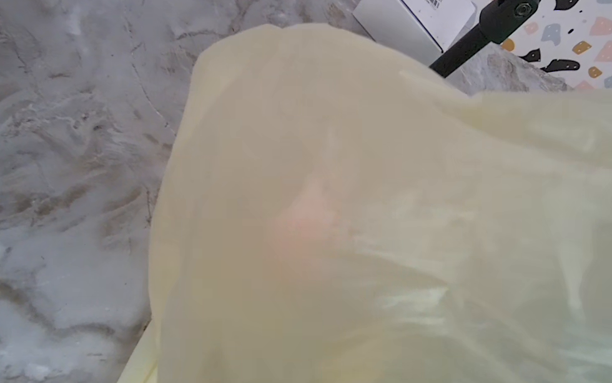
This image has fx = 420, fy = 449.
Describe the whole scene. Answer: A large, thin, pale yellow sheet fills most of the view, with a faint pinkish patch showing near its middle. Grey and white marble-patterned surface is visible on the left. At the top right are part of a white box-like object, a dark rod-like part and a white surface with colourful terrazzo-style spots.
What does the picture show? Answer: A pale yellow, slightly translucent sheet of material covers most of the view, over a grey marble-patterned surface.
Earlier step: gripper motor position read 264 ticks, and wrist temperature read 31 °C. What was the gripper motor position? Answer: The gripper motor position was 264 ticks.
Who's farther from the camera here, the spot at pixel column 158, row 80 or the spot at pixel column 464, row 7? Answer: The spot at pixel column 464, row 7.
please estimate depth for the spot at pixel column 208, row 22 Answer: About 0.365 meters.
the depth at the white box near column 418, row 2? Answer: About 0.416 meters.
